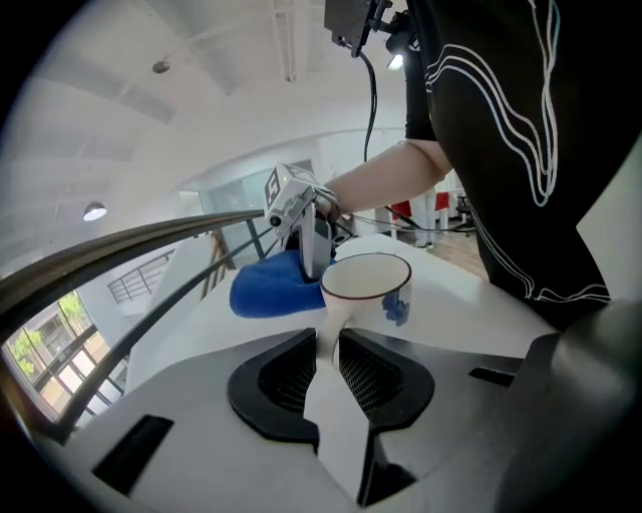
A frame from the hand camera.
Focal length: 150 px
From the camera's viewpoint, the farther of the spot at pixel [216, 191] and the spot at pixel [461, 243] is the spot at pixel [216, 191].
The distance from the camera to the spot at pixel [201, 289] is 2.1 m.
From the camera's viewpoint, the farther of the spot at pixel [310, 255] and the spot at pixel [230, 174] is the spot at pixel [230, 174].
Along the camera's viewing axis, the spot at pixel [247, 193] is 4.3 m out.
